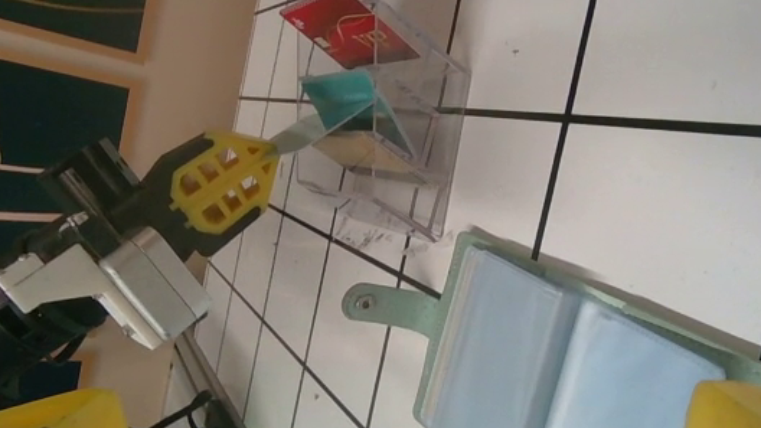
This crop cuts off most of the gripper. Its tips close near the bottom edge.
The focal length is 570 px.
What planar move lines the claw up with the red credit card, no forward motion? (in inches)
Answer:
left by 1.4 inches, then up by 1.0 inches
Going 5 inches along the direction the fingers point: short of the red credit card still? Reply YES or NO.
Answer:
YES
